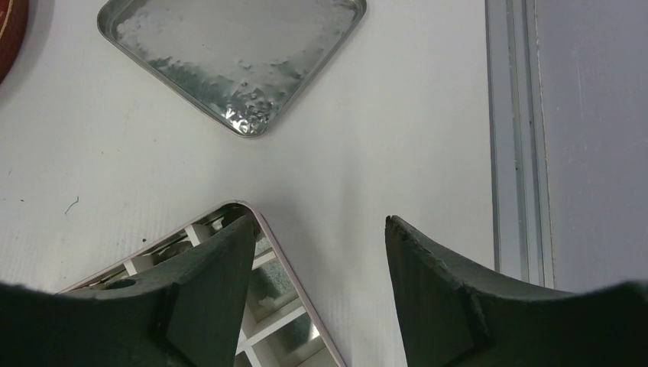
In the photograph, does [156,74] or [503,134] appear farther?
[503,134]

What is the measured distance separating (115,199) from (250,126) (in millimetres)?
129

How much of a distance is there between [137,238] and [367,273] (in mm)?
194

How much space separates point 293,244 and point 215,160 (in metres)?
0.099

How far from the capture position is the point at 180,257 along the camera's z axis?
0.093 metres

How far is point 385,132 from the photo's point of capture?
305 millimetres

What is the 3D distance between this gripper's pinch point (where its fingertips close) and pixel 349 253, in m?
0.143

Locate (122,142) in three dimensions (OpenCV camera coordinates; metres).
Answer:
(-0.172, -0.036, 0.283)

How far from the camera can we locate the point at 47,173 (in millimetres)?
274

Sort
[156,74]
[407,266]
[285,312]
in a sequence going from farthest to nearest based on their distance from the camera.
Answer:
[156,74] → [285,312] → [407,266]

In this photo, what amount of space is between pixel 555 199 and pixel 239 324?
353 mm

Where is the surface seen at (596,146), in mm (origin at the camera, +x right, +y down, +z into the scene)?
(259, -36, 309)

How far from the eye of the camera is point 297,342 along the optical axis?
0.267 metres

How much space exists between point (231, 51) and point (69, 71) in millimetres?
143

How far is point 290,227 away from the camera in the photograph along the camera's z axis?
0.283 metres

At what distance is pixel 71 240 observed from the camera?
26.7cm

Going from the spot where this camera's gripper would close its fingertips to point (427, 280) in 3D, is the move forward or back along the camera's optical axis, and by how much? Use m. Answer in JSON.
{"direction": "back", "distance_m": 0.061}

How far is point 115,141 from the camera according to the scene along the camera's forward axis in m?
0.283

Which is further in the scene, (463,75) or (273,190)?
(463,75)

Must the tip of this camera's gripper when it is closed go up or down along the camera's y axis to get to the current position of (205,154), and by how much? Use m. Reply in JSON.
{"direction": "up", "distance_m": 0.043}

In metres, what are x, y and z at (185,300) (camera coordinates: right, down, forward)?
(-0.031, 0.026, 0.074)

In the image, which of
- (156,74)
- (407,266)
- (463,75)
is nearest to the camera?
(407,266)

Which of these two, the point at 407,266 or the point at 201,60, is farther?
the point at 201,60

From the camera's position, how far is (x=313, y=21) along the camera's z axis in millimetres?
316

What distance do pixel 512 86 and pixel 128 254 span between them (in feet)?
1.295

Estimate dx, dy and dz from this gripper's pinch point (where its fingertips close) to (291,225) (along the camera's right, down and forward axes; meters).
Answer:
(-0.025, 0.018, 0.134)

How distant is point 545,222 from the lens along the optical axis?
33.4 centimetres
